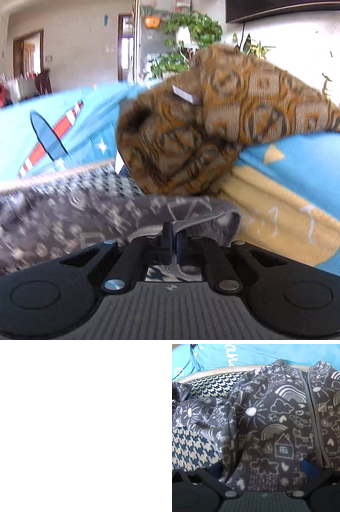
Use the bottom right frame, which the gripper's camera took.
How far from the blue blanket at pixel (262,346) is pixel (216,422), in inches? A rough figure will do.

Around 11 in, point to point.

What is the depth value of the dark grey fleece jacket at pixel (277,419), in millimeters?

About 182 mm.

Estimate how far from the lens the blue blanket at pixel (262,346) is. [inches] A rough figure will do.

11 in, roughly.

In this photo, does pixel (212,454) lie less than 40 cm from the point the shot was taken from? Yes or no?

yes

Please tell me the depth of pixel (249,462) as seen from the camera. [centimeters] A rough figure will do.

It's 14 cm away.

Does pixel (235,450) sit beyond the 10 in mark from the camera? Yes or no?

no

